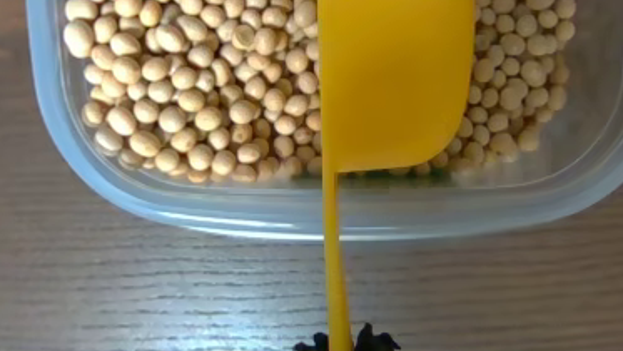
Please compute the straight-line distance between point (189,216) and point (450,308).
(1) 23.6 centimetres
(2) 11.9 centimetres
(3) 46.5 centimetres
(2) 11.9 centimetres
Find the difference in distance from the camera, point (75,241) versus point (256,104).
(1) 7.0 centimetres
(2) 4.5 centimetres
(1) 7.0 centimetres
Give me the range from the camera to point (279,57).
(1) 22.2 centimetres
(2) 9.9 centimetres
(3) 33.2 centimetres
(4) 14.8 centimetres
(4) 14.8 centimetres
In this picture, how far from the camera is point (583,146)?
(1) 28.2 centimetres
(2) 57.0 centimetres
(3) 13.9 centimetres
(3) 13.9 centimetres
